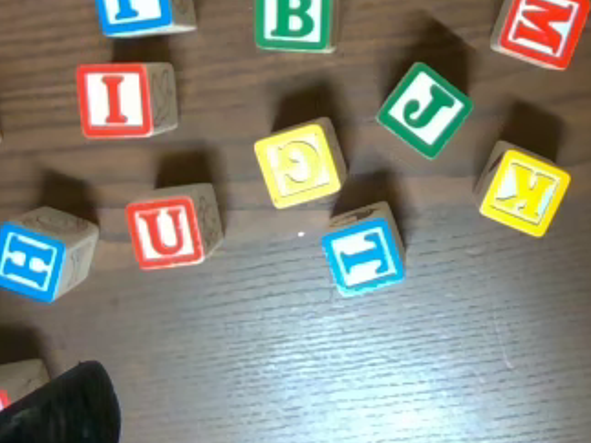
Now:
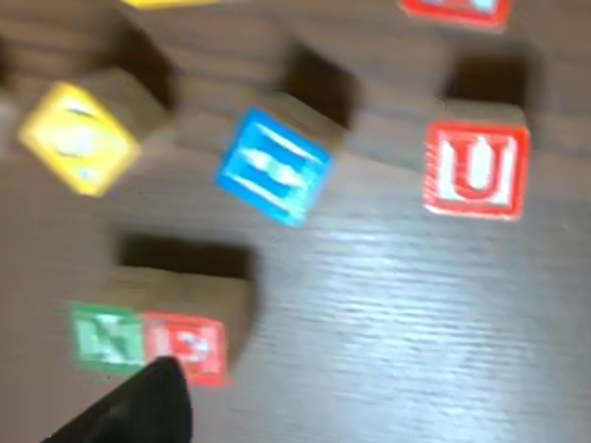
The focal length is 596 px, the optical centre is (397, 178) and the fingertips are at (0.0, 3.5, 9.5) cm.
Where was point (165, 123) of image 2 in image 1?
out of view
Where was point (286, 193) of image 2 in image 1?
[41, 278]
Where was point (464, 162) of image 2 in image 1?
[155, 229]
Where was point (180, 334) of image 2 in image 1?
out of view
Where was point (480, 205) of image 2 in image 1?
[175, 258]
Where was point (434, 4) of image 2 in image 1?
[104, 129]
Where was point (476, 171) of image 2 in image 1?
[165, 234]
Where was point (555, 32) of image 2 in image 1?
[219, 127]
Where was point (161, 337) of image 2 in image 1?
out of view
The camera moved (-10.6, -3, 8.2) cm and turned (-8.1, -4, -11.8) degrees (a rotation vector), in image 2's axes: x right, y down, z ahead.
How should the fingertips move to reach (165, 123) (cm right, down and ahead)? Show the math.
In image 1: out of view, so can't triangulate
Depth by eye ≈ 21.8 cm
Right of the camera = (x - centre x) × depth / focal length = (165 - 397) × 21.8 / 596 = -8.5 cm
Down from the camera = (y - centre y) × depth / focal length = (123 - 178) × 21.8 / 596 = -2.0 cm
From the fingertips = (right, down, depth) - fingertips = (-8.5, -2.0, 21.8) - (0.0, 3.5, 9.5) = (-8.5, -5.5, 12.3) cm
Between the fingers? no
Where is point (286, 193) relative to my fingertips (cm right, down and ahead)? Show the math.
In image 1: (41, 278)
Lens distortion: small
Without the rotation = (41, 278) rotated by (8.1, 4, 11.8) degrees = (93, 124)
Disparity in x = 93 - 286 = -193 px
Pixels from centre = 93 - 397 = -304 px
Depth = (focal length × move right - pixels from centre × move ahead) / disparity = (596 × (-10.6) - (-304) × 8.2) / (-193) = (-6317.6 - (-2492.8)) / (-193) = -3824.8 / (-193) = 19.8 cm
Right of the camera = (x - centre x) × depth / focal length = (286 - 397) × 19.8 / 596 = -3.7 cm
Down from the camera = (y - centre y) × depth / focal length = (193 - 178) × 19.8 / 596 = 0.5 cm
From the fingertips = (right, down, depth) - fingertips = (-3.7, 0.5, 19.8) - (0.0, 3.5, 9.5) = (-3.7, -3.0, 10.3) cm
Between the fingers? no
